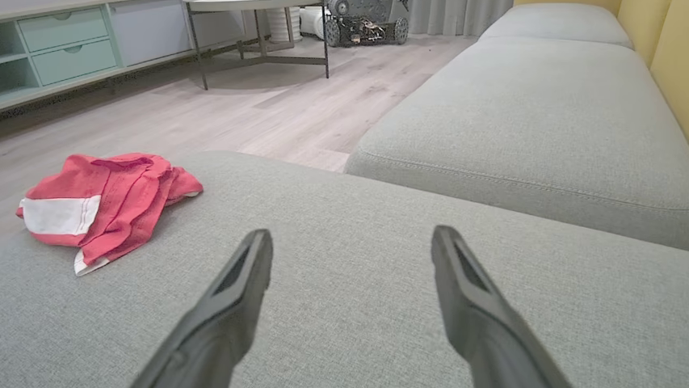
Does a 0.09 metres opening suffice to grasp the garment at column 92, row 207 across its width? nope
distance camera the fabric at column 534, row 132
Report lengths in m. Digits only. 0.653
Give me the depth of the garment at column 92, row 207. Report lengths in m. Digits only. 0.410
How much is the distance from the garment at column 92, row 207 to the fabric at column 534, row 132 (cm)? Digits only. 63.5
